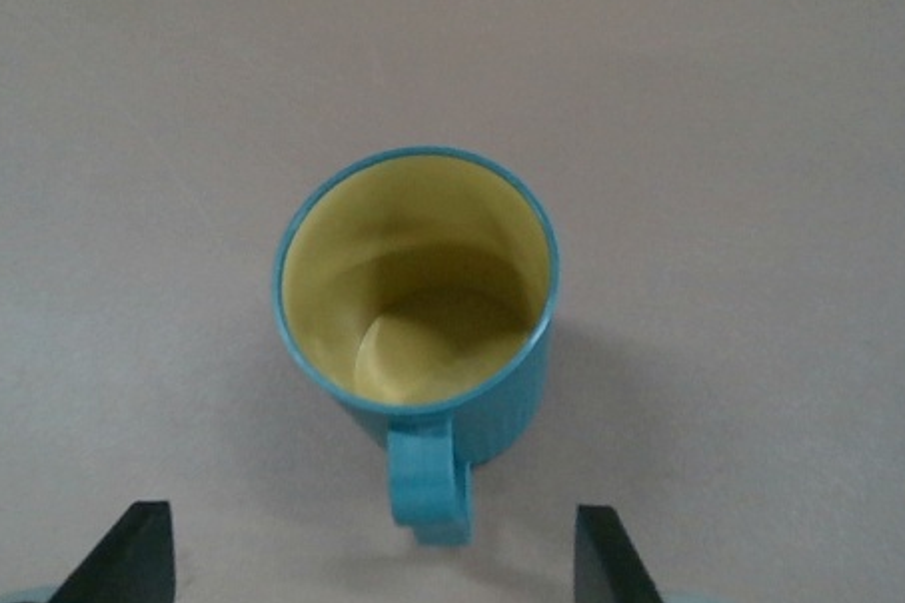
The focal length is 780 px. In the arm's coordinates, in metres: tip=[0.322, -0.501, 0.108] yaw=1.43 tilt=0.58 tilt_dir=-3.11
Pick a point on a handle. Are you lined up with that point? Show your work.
Handle: pixel (424, 480)
Spot straight below the gripper: (435, 599)
Gap right in the image ≈ 0.007 m
Gap up in the image ≈ 0.023 m
Image right, in the arm's axes = (cos(yaw), sin(yaw)) = (cos(1.43), sin(1.43)) = (0.140, 0.990)
Image up, in the arm's axes = (-sin(yaw), cos(yaw)) = (-0.990, 0.140)
Move = gap right × image right + gap up × image up = 0.007 × (0.140, 0.990) + 0.023 × (-0.990, 0.140) = (-0.022, 0.010) m
New position = tip + move = (0.322, -0.501) + (-0.022, 0.010) = (0.300, -0.491) m
Length of the move = √((-0.022)² + 0.010²) = 0.024 m
Lined up (within 0.02 m)? 0.024 ≥ 0.02, so no
